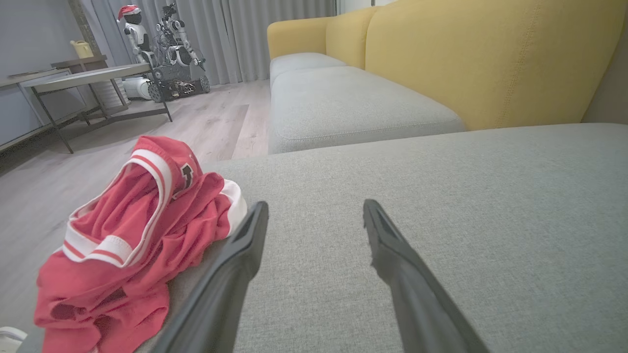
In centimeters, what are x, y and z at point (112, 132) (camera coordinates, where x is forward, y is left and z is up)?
(190.6, 165.9, 45.4)

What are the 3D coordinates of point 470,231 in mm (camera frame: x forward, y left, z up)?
(247, -163, -46)

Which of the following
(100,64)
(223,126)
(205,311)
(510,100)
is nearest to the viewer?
(205,311)

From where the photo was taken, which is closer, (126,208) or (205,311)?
(205,311)

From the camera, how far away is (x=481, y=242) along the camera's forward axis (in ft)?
0.77

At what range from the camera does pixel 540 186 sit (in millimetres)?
295

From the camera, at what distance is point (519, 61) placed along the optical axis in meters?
0.55

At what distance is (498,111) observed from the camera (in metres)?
0.63

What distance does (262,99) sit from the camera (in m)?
2.45

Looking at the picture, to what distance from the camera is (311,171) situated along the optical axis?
38.2 centimetres

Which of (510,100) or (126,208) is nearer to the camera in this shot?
(126,208)

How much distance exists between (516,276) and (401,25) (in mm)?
1164

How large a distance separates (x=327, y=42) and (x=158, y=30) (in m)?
2.03

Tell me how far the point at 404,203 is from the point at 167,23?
3524 millimetres

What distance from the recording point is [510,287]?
0.20 m

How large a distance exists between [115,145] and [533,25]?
2220 mm

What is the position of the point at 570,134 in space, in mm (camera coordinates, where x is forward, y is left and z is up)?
(431, -487, 100)

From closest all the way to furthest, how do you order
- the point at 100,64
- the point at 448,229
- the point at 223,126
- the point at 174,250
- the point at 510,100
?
the point at 174,250 < the point at 448,229 < the point at 510,100 < the point at 223,126 < the point at 100,64

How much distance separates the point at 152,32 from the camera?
298.8 cm

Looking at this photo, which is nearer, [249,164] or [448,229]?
[448,229]

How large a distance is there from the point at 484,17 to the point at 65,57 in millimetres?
3495

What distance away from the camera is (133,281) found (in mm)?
196

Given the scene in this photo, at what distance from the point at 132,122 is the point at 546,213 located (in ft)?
8.95
